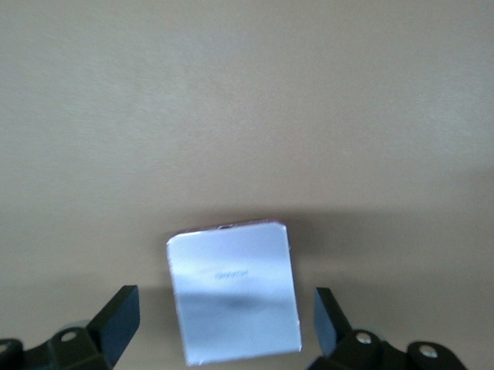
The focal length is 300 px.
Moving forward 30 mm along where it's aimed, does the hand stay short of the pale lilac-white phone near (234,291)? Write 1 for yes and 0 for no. 0
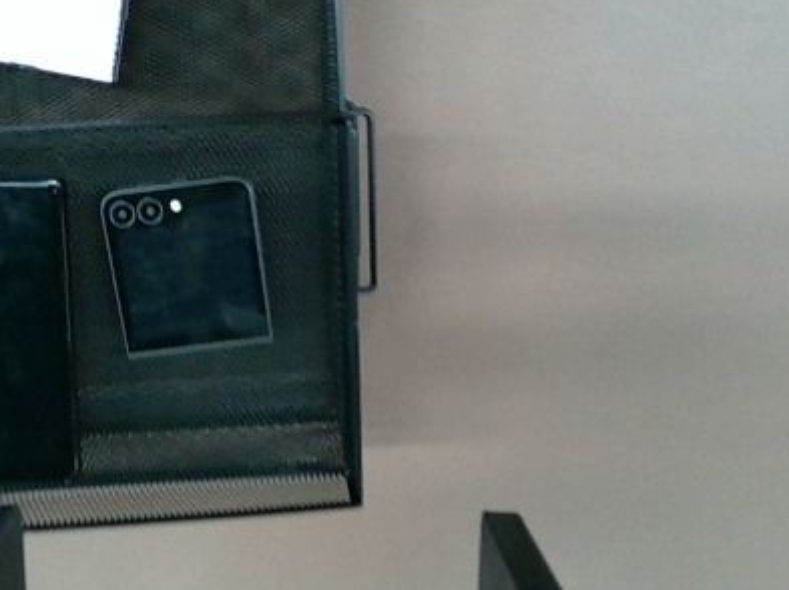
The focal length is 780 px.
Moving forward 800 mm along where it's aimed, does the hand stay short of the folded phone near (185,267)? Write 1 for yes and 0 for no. 0
